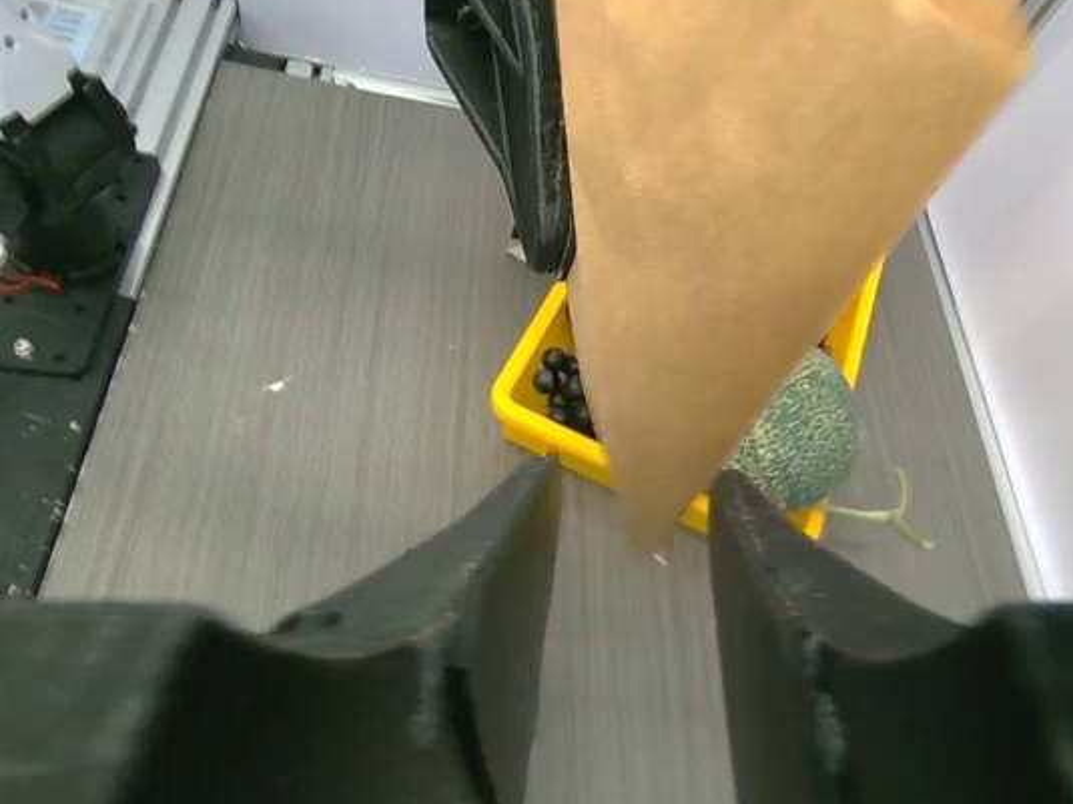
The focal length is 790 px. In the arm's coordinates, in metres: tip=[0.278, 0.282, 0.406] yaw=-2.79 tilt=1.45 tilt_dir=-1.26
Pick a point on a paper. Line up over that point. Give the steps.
Paper: pixel (759, 105)
Where the gripper would land: (630, 484)
Offset right in the image ~ -0.011 m (measured parallel to the ground, though from here the point appears right of the landing spot)
Offset up in the image ~ 0.004 m
Image right, in the arm's axes = (cos(yaw), sin(yaw)) = (cos(-2.79), sin(-2.79)) = (-0.939, -0.344)
Image up, in the arm's axes = (-sin(yaw), cos(yaw)) = (0.344, -0.939)
Move = offset right * image right + offset up * image up = -0.011 * (-0.939, -0.344) + 0.004 * (0.344, -0.939) = (0.012, 0.000) m
Target = tip + move = (0.278, 0.282) + (0.012, 0.000) = (0.290, 0.282) m
Distance to move = sqrt(0.012**2 + 0.000**2) = 0.012 m
Lined up already (within 0.02 m)? 0.012 < 0.02, so yes
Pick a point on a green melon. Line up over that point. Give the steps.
Green melon: pixel (799, 450)
Where the gripper would land: (630, 484)
Offset right in the image ~ 0.182 m
Offset up in the image ~ 0.164 m
Image right, in the arm's axes = (cos(yaw), sin(yaw)) = (cos(-2.79), sin(-2.79)) = (-0.939, -0.344)
Image up, in the arm's axes = (-sin(yaw), cos(yaw)) = (0.344, -0.939)
Move = offset right * image right + offset up * image up = 0.182 * (-0.939, -0.344) + 0.164 * (0.344, -0.939) = (-0.114, -0.217) m
Target = tip + move = (0.278, 0.282) + (-0.114, -0.217) = (0.164, 0.065) m
Distance to move = sqrt((-0.114)**2 + (-0.217)**2) = 0.245 m
Lined up already (within 0.02 m)? 0.245 >= 0.02, so no
